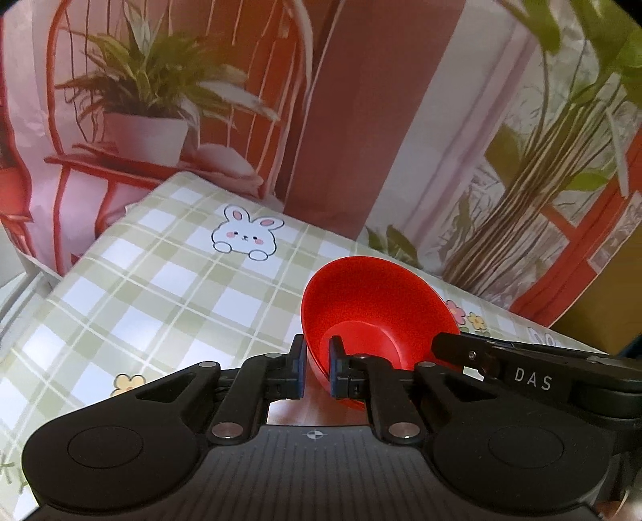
the glossy red plastic bowl @ column 377, row 305 depth estimate	9 inches.
the surface at column 140, row 180 z distance from camera	16 inches.
closer: the surface at column 436, row 329 or the potted green plant @ column 149, row 100	The surface at column 436, row 329.
depth excess of the surface at column 83, row 213 over the surface at column 525, row 65	9 inches.
range the glossy red plastic bowl @ column 377, row 305 to the potted green plant @ column 149, row 100	15 inches.
the surface at column 457, row 260 z distance from camera	16 inches.
the surface at column 504, row 285 camera depth	16 inches.
